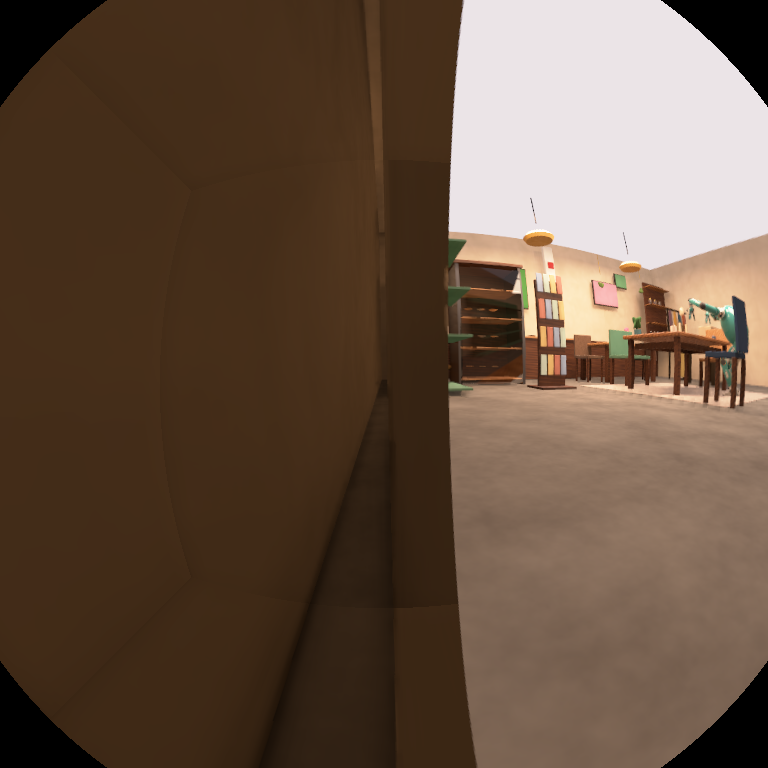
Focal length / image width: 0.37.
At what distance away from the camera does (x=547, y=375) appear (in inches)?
131.40

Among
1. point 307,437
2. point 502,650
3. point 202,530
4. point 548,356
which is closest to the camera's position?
point 202,530

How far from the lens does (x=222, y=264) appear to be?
6.65 inches

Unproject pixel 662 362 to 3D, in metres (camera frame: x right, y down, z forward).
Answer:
(8.258, -0.637, 5.571)

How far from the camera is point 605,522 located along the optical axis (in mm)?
432

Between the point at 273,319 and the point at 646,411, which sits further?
the point at 646,411

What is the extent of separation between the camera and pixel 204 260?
0.146m

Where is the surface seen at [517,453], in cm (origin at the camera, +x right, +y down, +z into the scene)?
(49.8, 25.9, 96.4)

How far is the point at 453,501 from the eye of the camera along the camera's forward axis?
645 millimetres

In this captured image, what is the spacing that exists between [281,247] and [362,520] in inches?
21.27

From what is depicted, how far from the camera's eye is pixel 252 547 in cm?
19.6

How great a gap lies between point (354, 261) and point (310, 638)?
1.097m

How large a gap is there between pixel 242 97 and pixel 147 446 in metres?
0.271

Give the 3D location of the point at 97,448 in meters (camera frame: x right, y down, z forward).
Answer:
(-0.115, 0.026, 0.071)

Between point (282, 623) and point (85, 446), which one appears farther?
point (282, 623)

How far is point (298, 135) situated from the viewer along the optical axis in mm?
277

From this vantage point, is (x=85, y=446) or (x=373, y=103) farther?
(x=373, y=103)

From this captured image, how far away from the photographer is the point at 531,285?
569.6 cm

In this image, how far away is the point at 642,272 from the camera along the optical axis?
5.576 meters

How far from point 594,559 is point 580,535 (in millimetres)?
84

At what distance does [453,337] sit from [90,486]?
9.839 feet

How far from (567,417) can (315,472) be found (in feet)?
5.433

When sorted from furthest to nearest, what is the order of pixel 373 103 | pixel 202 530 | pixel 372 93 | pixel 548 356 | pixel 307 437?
pixel 548 356
pixel 373 103
pixel 372 93
pixel 307 437
pixel 202 530
